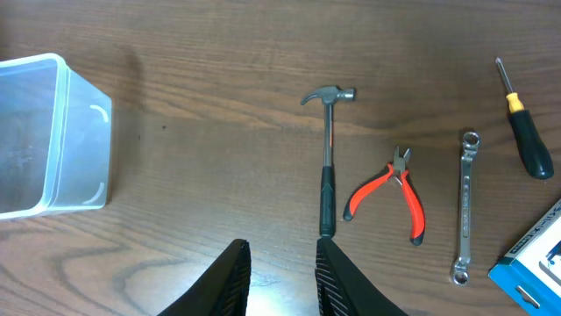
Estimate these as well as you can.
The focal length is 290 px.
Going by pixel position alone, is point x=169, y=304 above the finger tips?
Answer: No.
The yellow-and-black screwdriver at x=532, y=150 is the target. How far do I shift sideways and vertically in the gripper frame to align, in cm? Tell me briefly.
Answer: Go 27.1 centimetres to the right and 4.8 centimetres down.
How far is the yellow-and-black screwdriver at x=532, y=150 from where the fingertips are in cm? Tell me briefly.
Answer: Roughly 34.5 centimetres.
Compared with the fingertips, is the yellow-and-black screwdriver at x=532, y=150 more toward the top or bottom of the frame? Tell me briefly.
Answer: The yellow-and-black screwdriver at x=532, y=150 is nearer the top of the frame than the fingertips.
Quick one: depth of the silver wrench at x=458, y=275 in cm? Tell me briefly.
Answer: Depth: 29.5 centimetres.
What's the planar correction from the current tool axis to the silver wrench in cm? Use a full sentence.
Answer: Move the gripper 18.9 centimetres to the right and 16.4 centimetres down.
